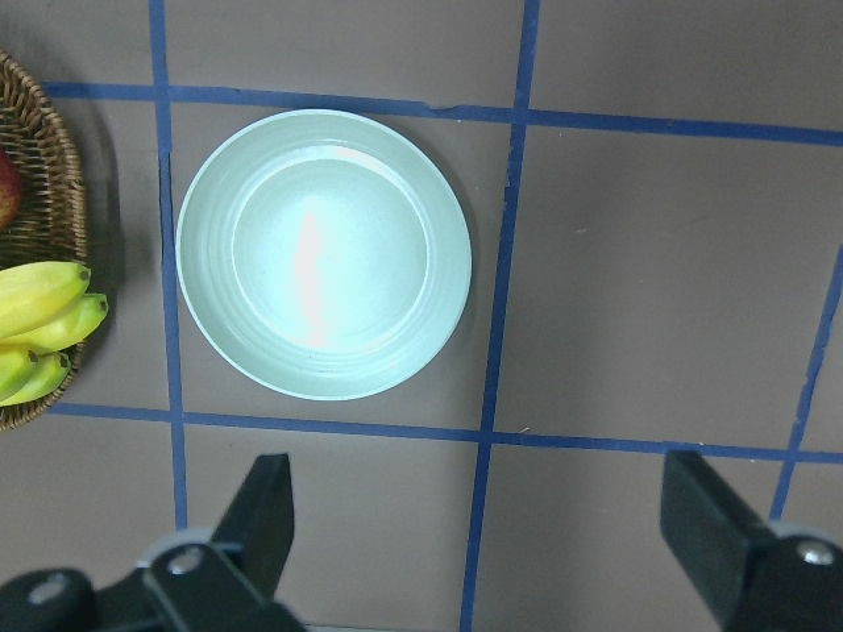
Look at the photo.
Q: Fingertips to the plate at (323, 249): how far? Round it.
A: ~0.29 meters
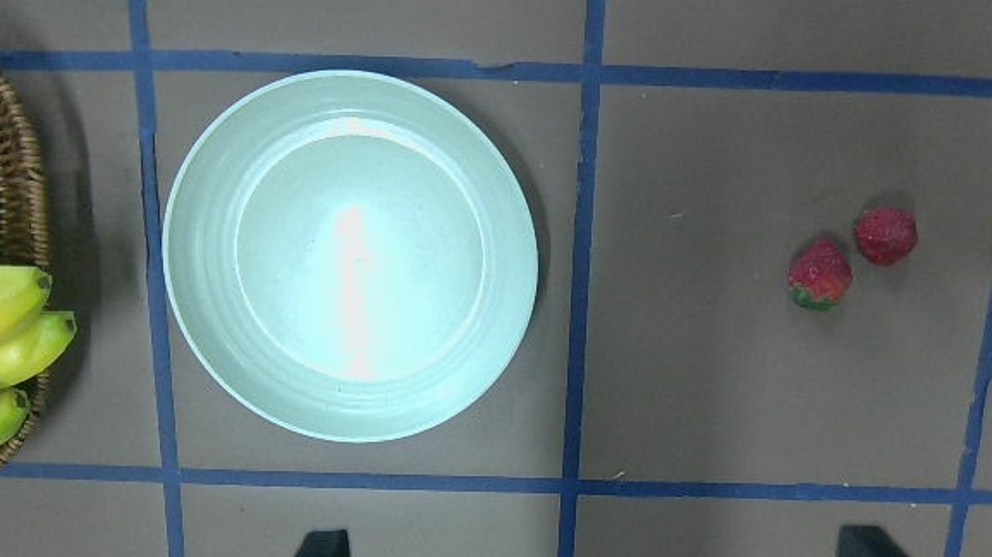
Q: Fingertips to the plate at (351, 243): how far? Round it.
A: ~0.32 meters
